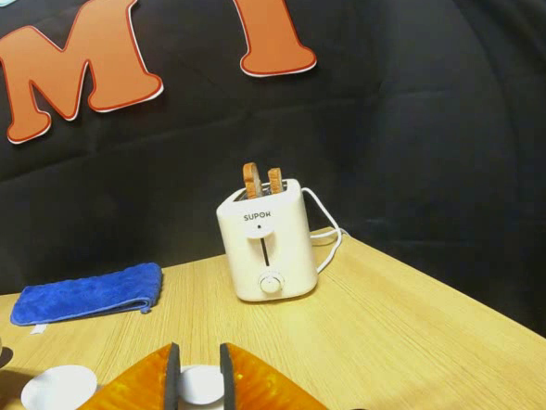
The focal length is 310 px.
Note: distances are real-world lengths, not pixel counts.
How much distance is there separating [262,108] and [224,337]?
0.468 m

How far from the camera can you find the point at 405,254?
0.652 metres

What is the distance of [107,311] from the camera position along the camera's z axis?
1.393ft

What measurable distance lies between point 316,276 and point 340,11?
62.1 centimetres

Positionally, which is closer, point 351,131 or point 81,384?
point 81,384

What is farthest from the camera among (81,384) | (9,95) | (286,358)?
(9,95)

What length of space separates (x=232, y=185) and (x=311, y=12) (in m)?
0.474

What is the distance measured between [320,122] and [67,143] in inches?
20.83

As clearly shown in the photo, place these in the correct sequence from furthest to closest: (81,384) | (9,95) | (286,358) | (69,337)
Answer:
(9,95), (69,337), (286,358), (81,384)

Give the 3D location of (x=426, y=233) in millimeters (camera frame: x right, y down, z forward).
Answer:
(354, 65, 605)

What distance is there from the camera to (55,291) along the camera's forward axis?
0.491 m

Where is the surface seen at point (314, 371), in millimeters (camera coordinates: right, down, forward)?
(52, 181, 248)

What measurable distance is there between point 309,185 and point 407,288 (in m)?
0.345

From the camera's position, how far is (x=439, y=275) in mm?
603

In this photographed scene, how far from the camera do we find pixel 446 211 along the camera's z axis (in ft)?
1.845

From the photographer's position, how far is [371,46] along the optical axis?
1.833 ft

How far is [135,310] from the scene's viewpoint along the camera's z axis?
43.8 centimetres

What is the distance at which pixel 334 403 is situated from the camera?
19.9cm

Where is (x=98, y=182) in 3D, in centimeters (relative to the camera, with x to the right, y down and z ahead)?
(-35.2, -5.7, 52.9)

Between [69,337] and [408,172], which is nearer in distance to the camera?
[69,337]

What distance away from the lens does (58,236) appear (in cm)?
53.4

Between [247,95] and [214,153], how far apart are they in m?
0.150

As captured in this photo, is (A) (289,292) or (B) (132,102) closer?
(A) (289,292)
